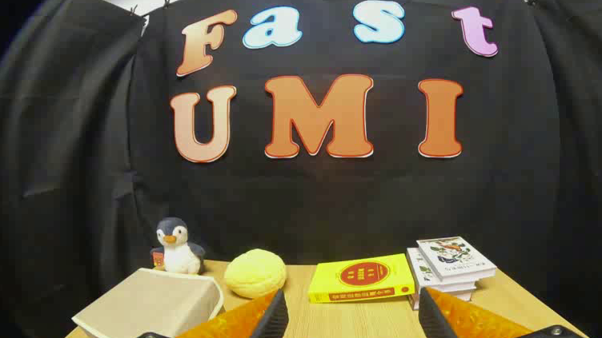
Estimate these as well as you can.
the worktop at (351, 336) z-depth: 42.3cm.
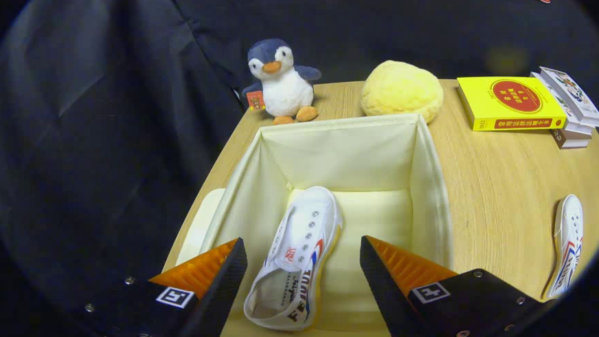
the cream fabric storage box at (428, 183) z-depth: 19.7cm.
